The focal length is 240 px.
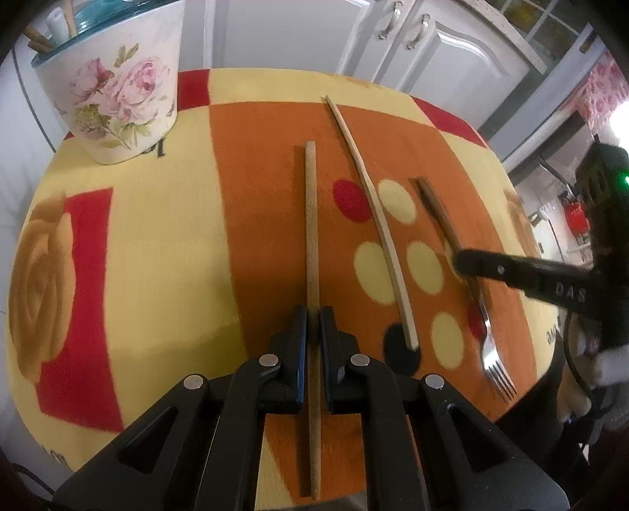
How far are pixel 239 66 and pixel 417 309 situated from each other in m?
0.531

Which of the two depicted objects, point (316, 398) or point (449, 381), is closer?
point (316, 398)

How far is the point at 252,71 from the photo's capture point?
0.210m

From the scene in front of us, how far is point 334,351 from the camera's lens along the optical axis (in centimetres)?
8.1

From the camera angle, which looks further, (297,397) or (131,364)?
(131,364)

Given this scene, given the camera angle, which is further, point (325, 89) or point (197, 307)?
point (325, 89)

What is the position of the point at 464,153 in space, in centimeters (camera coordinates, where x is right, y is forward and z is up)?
(19.6, 24.5, 13.2)

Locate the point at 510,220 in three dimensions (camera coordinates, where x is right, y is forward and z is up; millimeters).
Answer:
(248, 224, 46)

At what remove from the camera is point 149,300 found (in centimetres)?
11.1

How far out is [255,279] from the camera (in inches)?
5.13

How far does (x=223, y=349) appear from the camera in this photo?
0.113m

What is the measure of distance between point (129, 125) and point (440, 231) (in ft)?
0.819

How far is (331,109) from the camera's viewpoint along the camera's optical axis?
0.203 meters

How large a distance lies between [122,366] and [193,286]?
0.215 ft

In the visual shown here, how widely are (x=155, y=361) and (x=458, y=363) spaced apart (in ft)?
0.634

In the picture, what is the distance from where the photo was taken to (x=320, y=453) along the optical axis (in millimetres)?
101

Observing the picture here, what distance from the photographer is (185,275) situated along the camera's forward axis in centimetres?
12.1
